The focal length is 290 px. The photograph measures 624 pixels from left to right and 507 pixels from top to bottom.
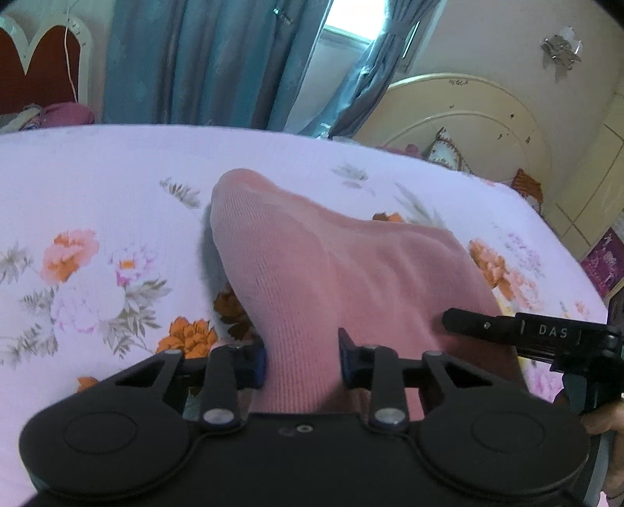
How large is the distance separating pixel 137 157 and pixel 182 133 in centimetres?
9.1

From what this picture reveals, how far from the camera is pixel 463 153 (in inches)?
55.45

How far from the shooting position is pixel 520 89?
1129mm

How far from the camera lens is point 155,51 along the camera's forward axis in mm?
783

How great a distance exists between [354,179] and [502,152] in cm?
167.1

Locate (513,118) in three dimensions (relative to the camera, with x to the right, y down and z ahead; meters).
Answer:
(1.248, -0.883, 1.252)

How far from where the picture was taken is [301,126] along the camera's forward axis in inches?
48.54

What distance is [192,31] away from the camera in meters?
0.777

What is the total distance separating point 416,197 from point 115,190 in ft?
1.336

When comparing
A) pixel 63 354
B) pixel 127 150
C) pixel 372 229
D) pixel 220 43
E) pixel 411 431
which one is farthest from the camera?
pixel 220 43

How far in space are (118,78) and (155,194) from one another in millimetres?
1073

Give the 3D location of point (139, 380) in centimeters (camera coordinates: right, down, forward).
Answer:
(-5.5, 3.8, 7.9)

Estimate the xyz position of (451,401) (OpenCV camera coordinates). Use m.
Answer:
(0.037, 0.035, 0.061)

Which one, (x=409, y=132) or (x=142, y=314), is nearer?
(x=142, y=314)

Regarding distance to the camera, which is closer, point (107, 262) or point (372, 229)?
point (107, 262)

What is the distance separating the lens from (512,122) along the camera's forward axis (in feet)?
4.169

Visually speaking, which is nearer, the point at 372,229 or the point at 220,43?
the point at 372,229

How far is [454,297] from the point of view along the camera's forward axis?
21.2 cm

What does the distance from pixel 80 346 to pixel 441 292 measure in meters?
0.272

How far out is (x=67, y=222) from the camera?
0.671ft

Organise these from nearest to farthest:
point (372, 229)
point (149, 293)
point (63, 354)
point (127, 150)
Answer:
point (63, 354)
point (149, 293)
point (372, 229)
point (127, 150)

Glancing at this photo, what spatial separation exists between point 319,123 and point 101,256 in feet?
3.910

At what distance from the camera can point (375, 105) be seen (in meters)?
1.128
